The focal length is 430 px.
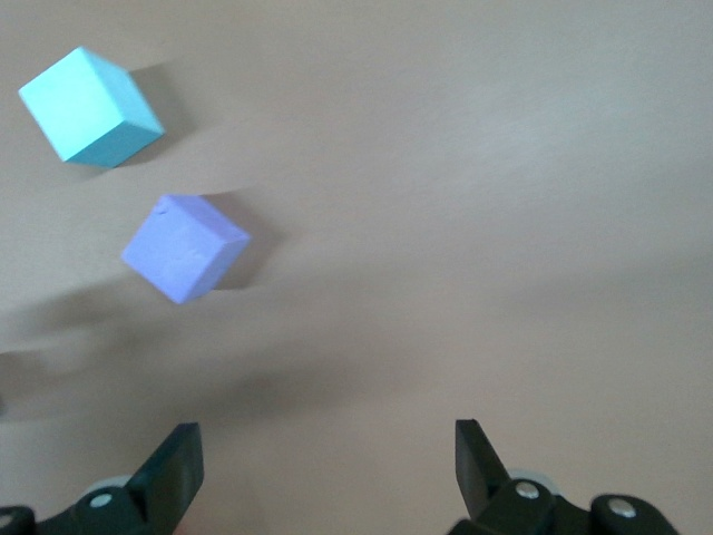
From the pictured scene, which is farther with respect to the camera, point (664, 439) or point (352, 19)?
point (664, 439)

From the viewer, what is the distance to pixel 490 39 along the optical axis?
1.121 ft

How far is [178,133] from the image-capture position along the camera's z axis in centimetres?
37.1

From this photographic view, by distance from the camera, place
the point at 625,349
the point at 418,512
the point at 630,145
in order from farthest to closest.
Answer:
the point at 418,512 → the point at 625,349 → the point at 630,145

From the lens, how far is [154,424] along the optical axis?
410 millimetres

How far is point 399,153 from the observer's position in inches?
14.15

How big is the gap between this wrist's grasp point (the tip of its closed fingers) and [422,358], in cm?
22.9

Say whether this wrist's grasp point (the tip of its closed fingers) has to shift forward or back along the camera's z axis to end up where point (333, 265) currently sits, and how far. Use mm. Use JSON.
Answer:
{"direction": "forward", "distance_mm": 213}

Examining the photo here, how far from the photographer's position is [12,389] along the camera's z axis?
1.365 ft

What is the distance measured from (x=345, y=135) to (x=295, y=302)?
0.150 m

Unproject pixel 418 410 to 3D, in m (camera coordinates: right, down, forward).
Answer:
(0.053, 0.128, 0.389)

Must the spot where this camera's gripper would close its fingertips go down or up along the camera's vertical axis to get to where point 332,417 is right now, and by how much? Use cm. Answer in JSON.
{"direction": "down", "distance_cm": 7.6}

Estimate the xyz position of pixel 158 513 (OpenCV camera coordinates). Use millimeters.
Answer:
(-54, 66, 116)

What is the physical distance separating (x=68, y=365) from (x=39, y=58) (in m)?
0.277

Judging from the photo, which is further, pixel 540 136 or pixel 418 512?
pixel 418 512

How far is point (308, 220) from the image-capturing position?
0.373 metres

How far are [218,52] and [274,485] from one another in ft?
1.290

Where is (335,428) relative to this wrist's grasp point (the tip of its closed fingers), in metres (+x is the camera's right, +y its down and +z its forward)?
(-0.011, 0.087, 0.233)

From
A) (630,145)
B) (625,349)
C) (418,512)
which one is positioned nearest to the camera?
(630,145)

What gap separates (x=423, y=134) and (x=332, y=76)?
8.9cm

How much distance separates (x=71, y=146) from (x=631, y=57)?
43.4 cm

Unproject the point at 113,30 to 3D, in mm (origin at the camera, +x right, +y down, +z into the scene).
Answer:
(-210, -203, 363)

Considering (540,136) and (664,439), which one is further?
(664,439)

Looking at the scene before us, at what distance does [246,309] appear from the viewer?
38.8 cm

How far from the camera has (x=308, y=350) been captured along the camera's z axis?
0.389 metres

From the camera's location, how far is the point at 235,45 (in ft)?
1.173

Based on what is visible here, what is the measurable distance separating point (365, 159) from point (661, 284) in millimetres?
268
